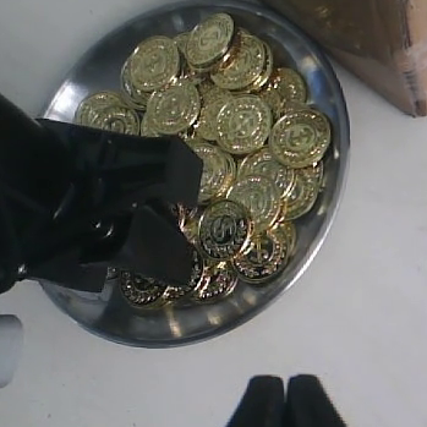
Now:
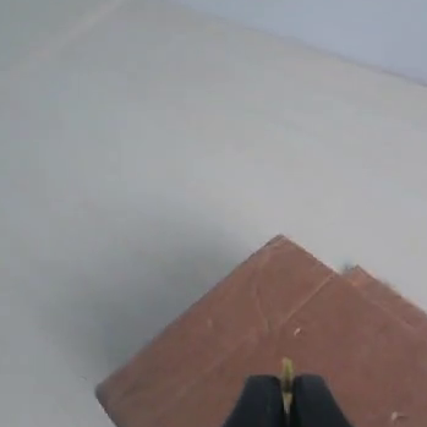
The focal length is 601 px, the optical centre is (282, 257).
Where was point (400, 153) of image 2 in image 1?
out of view
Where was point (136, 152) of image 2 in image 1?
out of view
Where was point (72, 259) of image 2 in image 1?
out of view
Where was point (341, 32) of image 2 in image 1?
out of view
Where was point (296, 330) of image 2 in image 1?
out of view
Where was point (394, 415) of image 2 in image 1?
out of view
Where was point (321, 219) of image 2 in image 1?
out of view
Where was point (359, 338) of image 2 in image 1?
out of view
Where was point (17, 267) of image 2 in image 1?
out of view
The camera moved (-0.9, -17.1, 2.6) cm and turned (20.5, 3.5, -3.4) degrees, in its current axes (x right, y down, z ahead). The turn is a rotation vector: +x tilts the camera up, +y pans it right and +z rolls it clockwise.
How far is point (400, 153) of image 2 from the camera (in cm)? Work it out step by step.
Match in image 1: out of view, so can't triangulate
Depth: about 47.5 cm
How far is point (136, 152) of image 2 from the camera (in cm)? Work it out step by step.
Match in image 1: out of view, so can't triangulate
Depth: about 56.4 cm
